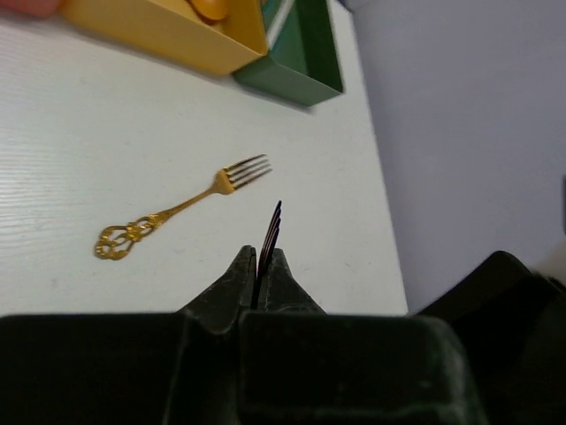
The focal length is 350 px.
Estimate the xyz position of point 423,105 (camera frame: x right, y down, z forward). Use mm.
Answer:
(315, -235, 739)

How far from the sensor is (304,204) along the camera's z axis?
0.488m

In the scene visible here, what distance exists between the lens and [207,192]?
1.136 ft

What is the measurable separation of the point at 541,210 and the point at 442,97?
0.287 meters

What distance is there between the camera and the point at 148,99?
308 millimetres

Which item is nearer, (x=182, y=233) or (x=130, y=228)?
(x=130, y=228)

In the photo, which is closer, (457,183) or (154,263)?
(154,263)

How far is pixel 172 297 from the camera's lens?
0.295m

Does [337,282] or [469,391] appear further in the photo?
[337,282]

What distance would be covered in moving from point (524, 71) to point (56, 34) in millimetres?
739

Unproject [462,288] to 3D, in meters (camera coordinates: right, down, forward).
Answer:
(0.093, 0.036, 0.173)

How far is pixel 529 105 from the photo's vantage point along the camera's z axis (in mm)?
632

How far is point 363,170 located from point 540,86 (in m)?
0.347

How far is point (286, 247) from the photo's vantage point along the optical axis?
0.438 m

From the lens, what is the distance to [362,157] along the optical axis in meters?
0.682

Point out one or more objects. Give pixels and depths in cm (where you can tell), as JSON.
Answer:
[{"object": "tines", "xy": [270, 233]}, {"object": "yellow box", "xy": [158, 32], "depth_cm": 29.0}, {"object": "gold fork", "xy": [177, 211], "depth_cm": 31.3}]

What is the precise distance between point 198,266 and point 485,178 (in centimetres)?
61.5

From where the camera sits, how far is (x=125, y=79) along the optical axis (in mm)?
293
